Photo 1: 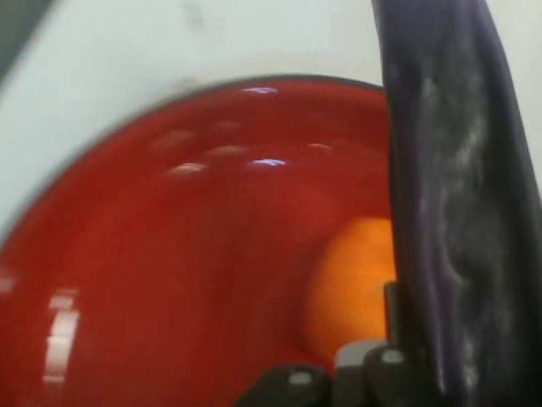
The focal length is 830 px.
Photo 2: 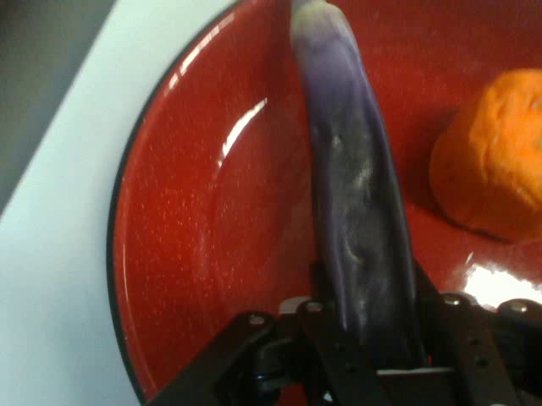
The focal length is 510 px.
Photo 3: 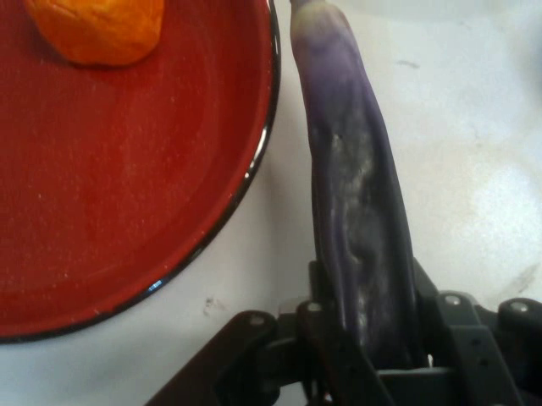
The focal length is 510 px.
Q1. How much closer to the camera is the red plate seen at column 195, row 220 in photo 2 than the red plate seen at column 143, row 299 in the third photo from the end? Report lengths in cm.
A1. 13.0

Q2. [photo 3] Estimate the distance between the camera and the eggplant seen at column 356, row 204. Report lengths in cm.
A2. 16.1

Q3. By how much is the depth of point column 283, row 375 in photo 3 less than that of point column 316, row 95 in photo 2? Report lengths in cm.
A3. 4.8

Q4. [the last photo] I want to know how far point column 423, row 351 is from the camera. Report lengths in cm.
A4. 14.2

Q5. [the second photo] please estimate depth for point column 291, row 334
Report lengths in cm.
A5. 13.3

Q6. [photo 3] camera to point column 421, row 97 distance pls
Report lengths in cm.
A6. 25.6

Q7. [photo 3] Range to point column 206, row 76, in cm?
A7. 25.9

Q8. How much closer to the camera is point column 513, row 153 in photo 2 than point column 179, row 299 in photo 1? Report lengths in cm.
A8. 17.0

